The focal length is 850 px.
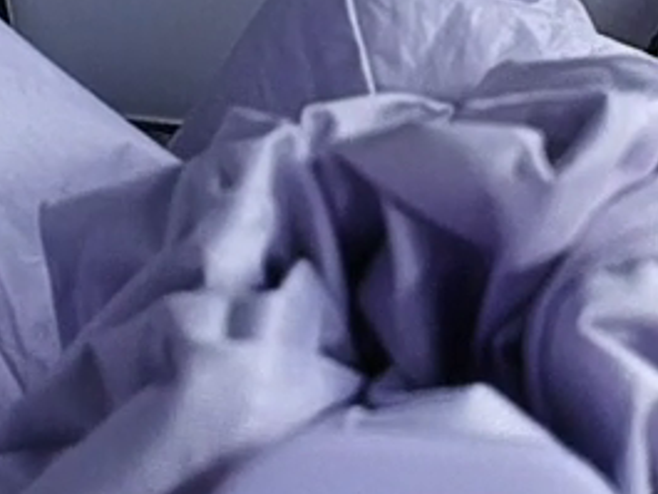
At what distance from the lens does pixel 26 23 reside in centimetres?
86.1

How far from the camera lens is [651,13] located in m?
0.698

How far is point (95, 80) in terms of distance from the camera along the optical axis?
2.926 feet

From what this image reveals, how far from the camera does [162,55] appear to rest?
0.848 metres

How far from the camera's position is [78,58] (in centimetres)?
87.6
